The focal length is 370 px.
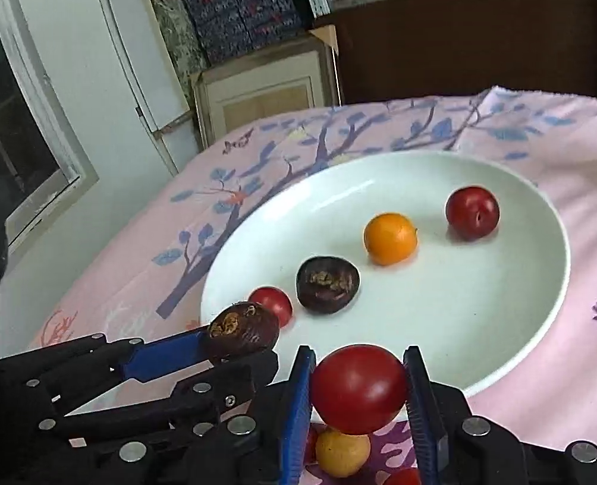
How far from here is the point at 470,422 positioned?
0.229 feet

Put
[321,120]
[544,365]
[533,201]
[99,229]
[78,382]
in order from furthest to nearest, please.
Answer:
[99,229] → [321,120] → [533,201] → [544,365] → [78,382]

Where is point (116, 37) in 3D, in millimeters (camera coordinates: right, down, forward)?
(-726, -777, 1115)

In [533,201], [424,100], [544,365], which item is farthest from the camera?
[424,100]

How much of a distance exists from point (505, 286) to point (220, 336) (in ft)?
0.567

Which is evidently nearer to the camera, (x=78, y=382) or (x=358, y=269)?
(x=78, y=382)

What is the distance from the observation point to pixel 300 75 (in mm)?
1122

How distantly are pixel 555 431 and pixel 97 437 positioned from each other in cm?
20.0

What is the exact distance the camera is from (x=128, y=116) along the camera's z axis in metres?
1.255

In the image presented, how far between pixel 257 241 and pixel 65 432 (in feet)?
0.781

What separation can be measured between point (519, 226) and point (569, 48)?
0.867m

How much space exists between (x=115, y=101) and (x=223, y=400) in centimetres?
139.0

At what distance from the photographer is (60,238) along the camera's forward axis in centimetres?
109.0

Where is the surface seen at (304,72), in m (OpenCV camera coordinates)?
(0.004, -0.553, 1.110)

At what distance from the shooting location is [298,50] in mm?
1084

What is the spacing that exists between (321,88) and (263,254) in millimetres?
943

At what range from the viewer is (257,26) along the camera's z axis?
1.234m

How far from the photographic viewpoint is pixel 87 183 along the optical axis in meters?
1.189

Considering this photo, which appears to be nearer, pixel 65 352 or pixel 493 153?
pixel 65 352

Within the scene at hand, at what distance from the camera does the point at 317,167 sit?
43.1 cm

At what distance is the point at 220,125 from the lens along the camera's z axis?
138.6cm

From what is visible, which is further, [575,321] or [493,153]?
[493,153]

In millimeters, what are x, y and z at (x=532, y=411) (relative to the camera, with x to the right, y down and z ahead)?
(118, 87, 145)
